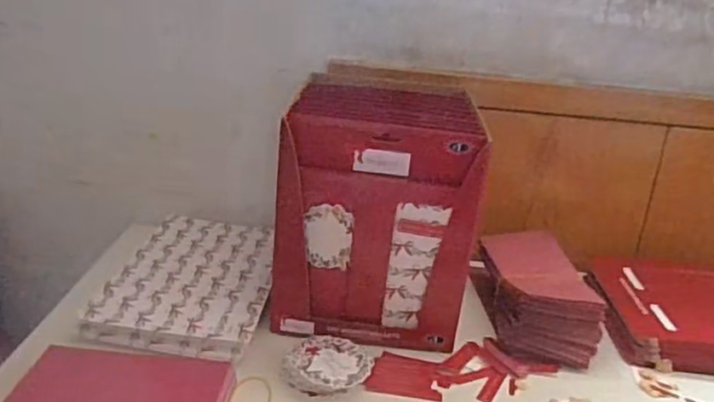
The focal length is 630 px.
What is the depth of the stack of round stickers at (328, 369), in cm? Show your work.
Opposite edges: (282, 365), (374, 365)
Real span ≈ 9.0 cm
Apparent span = 374 - 282 = 92 px
Depth = focal length * real span / apparent span = 630 * 9.0 / 92 = 61.6 cm
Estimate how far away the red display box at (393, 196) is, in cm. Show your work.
Opposite edges: (379, 79), (379, 346)
Real span ≈ 28.5 cm
Apparent span = 346 - 79 = 267 px
Depth = focal length * real span / apparent span = 630 * 28.5 / 267 = 67.2 cm
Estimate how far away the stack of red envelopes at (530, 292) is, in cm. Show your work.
Opposite edges: (537, 231), (537, 360)
Real span ≈ 15.4 cm
Apparent span = 360 - 231 = 129 px
Depth = focal length * real span / apparent span = 630 * 15.4 / 129 = 75.2 cm
